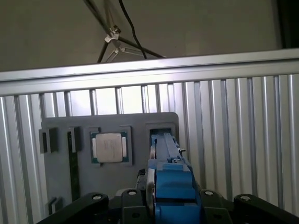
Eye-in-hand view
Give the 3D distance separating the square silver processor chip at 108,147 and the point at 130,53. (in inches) Around 31 inches.
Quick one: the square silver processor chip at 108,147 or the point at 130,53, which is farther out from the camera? The more distant is the point at 130,53.
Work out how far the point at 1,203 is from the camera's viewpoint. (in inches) Estimated at 13 inches.
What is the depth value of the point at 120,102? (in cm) The point at 120,102 sits about 31 centimeters away.
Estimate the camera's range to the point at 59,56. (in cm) I'd say 111 centimeters.
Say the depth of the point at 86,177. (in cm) I'd estimate 31 centimeters.
